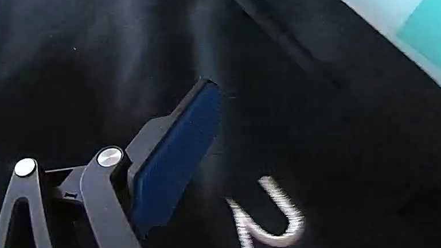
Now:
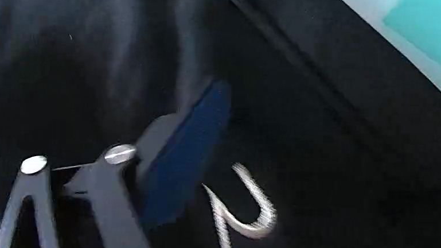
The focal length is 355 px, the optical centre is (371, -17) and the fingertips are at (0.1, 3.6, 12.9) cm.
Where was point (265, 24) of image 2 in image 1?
[278, 33]
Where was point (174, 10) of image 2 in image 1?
[186, 21]
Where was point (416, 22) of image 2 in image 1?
[427, 33]
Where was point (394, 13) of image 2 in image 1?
[406, 25]
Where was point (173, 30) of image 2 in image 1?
[186, 40]
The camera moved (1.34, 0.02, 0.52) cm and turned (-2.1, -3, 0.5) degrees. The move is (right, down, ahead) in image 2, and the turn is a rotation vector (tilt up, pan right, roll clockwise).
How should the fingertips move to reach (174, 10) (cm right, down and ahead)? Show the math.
Same point in image 1: (186, 21)
Lens distortion: too large to triangulate
Depth by eye ~ 13.9 cm
Right of the camera ~ -8.7 cm
Down from the camera ~ 1.2 cm
From the fingertips = (right, down, depth) - fingertips = (-8.7, 1.2, 13.9) - (0.1, 3.6, 12.9) = (-8.8, -2.4, 1.0) cm
Would closing now pinch that exact spot? no
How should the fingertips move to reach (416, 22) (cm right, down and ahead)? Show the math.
Same point in image 1: (427, 33)
Lens distortion: small
Without the rotation = (427, 33) rotated by (2.1, 3, -0.5) degrees = (446, 20)
Parallax in x = 446 - 416 = 30 px
Pixels from centre = 446 - 371 = 75 px
Depth = (focal length * move right - pixels from centre * move ahead) / parallax = (355 * 1.34 - 75 * 0.52) / 30 = (475.7 - 39) / 30 = 436.7 / 30 = 14.6 cm
Right of the camera = (x - centre x) * depth / focal length = (416 - 371) * 14.6 / 355 = 1.9 cm
Down from the camera = (y - centre y) * depth / focal length = (22 - (-17)) * 14.6 / 355 = 1.6 cm
From the fingertips = (right, down, depth) - fingertips = (1.9, 1.6, 14.6) - (0.1, 3.6, 12.9) = (1.8, -2.0, 1.7) cm
Would closing now pinch that exact spot? no
